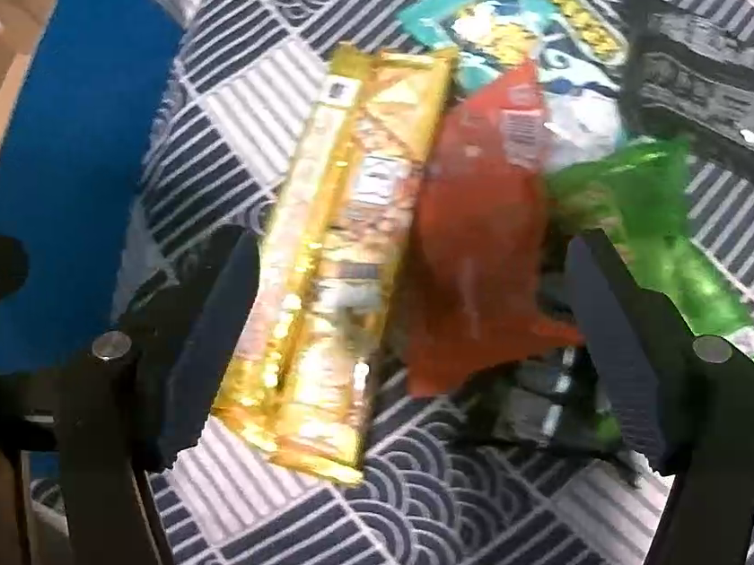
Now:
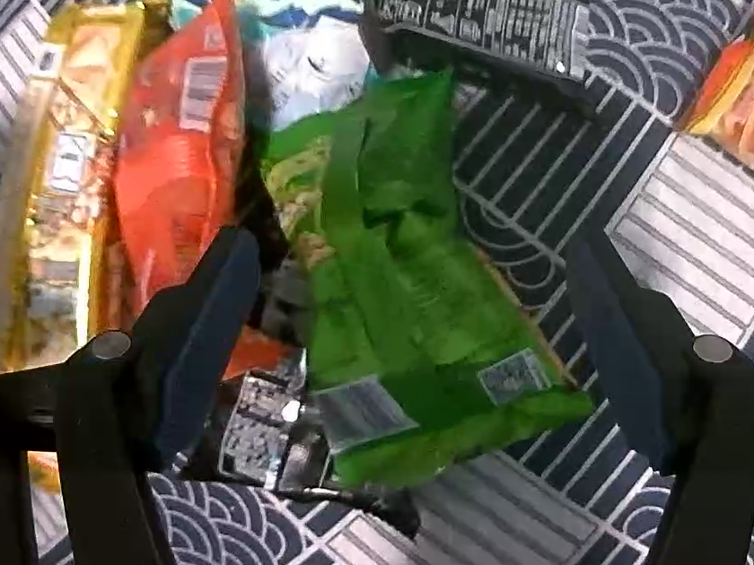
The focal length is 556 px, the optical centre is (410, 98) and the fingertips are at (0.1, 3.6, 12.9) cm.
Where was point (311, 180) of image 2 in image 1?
[607, 211]
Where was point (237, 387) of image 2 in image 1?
[517, 367]
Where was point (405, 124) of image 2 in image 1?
[656, 176]
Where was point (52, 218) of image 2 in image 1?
[355, 226]
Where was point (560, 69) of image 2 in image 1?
out of view
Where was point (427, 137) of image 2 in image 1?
[679, 186]
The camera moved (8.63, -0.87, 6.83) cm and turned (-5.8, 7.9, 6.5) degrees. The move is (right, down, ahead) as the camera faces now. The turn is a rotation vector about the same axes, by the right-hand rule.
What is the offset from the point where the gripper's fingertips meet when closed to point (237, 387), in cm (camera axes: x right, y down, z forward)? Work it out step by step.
In image 1: (517, 367)
Lens distortion: too large to triangulate
Depth ~ 16.4 cm
Right of the camera ~ -5.9 cm
Down from the camera ~ 9.9 cm
Offset = (right, down, depth) - fingertips = (-5.9, 9.9, 16.4) - (0.1, 3.6, 12.9) = (-6.0, 6.3, 3.5) cm
Between the fingers? no
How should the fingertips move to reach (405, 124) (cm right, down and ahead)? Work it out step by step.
In image 1: (656, 176)
Lens distortion: too large to triangulate
Depth ~ 18.1 cm
Right of the camera = (x - centre x) * depth / focal length = (405 - 410) * 18.1 / 556 = -0.2 cm
Down from the camera = (y - centre y) * depth / focal length = (124 - 98) * 18.1 / 556 = 0.8 cm
Offset = (right, down, depth) - fingertips = (-0.2, 0.8, 18.1) - (0.1, 3.6, 12.9) = (-0.3, -2.8, 5.2) cm
Between the fingers? no
